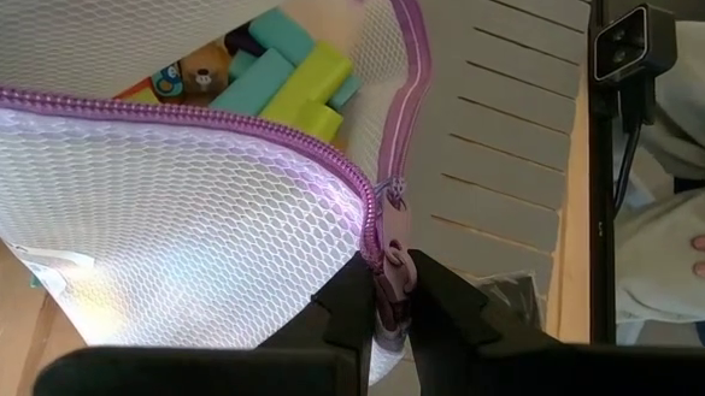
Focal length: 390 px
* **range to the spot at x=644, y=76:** 29.7 centimetres
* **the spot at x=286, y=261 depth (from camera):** 13.2 centimetres
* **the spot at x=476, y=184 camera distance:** 29.8 centimetres
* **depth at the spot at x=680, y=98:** 31.7 centimetres
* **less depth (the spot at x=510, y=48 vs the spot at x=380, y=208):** the spot at x=380, y=208
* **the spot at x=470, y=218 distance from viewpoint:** 29.2 centimetres
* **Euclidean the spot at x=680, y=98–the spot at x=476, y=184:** 18.7 centimetres
